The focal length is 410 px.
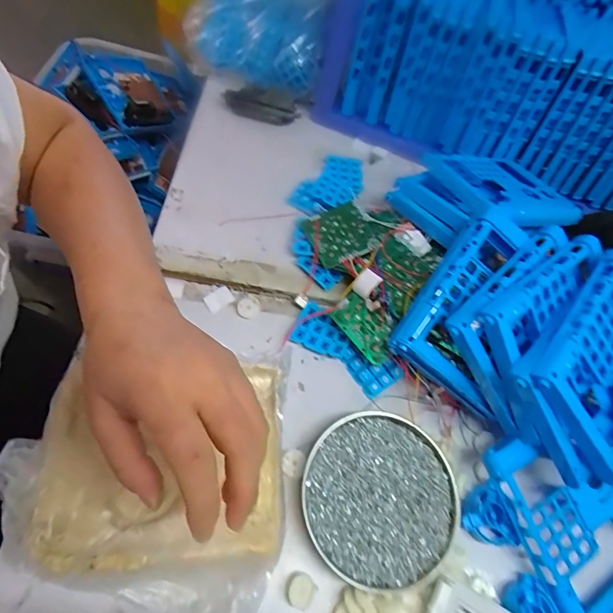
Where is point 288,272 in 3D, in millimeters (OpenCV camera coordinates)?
(-20, -37, 445)

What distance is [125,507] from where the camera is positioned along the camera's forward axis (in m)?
0.309

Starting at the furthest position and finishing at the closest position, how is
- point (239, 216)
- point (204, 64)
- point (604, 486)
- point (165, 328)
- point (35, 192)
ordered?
point (204, 64) > point (239, 216) > point (604, 486) > point (35, 192) > point (165, 328)

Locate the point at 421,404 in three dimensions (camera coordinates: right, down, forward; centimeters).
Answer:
(11.9, 10.1, 41.8)

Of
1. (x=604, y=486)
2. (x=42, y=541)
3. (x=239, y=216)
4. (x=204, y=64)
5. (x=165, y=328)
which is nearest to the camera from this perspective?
(x=165, y=328)

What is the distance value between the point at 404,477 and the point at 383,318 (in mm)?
150

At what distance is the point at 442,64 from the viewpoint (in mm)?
489

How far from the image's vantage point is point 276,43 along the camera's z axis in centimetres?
53.7

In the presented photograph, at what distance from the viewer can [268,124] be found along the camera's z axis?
1.853 ft

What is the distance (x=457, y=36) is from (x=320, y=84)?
0.179 m

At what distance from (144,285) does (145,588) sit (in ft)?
0.729

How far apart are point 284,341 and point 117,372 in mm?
223

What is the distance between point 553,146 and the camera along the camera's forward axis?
52.8 centimetres

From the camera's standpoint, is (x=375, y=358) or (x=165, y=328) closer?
(x=165, y=328)

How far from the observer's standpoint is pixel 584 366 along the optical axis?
338mm

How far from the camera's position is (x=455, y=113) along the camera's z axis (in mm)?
527

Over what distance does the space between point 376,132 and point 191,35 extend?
11.55 inches

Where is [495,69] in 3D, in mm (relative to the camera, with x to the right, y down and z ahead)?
(224, -281, 480)

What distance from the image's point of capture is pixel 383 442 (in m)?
0.379

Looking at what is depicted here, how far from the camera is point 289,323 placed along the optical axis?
43.2 cm

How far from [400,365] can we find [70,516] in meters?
0.299

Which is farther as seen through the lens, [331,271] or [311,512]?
[331,271]

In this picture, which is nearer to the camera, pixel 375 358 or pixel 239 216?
pixel 375 358
